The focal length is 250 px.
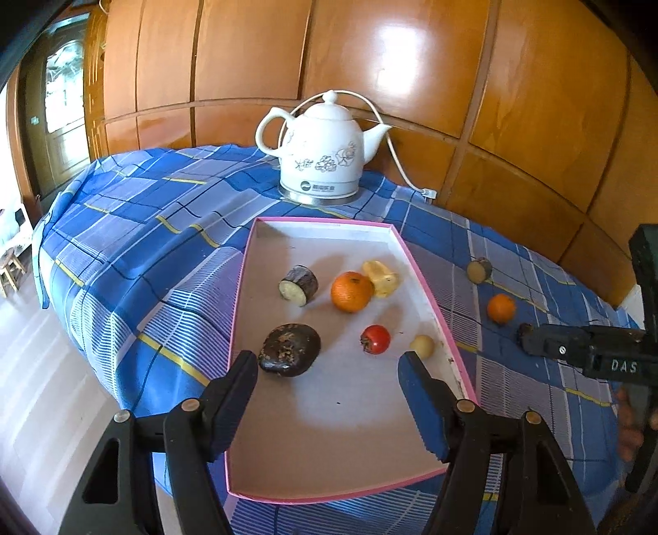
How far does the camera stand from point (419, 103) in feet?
1.326

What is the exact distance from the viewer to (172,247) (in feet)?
0.867

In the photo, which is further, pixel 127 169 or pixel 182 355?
pixel 127 169

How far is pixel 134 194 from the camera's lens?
410 millimetres

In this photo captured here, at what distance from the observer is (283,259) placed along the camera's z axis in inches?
11.82

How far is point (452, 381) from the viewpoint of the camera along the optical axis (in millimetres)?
196

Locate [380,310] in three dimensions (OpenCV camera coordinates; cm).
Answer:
(5.6, 2.6, 26.2)

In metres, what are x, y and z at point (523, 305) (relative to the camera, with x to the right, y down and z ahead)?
(0.319, 0.031, 0.319)

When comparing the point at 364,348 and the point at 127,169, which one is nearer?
the point at 364,348

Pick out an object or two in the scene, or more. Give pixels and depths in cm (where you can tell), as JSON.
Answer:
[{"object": "pink-rimmed tray", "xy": [428, 284]}, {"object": "dark lumpy fruit", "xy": [290, 349], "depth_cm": 18.2}, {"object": "dark-skinned cut chunk", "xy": [299, 285], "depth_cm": 23.3}, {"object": "wooden panel wall", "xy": [514, 103]}, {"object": "orange", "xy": [352, 291], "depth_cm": 23.2}, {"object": "small red fruit", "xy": [375, 338], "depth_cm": 20.8}]

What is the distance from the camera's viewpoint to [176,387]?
0.163 meters

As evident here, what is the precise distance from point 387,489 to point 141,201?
0.579 m

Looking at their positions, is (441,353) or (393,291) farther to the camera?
(393,291)

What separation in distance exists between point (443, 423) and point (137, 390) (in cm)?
23.8

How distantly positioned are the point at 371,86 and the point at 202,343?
1.857 feet

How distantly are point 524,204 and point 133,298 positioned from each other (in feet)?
2.404

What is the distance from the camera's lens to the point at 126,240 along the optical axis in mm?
277

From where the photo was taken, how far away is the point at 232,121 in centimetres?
57.3
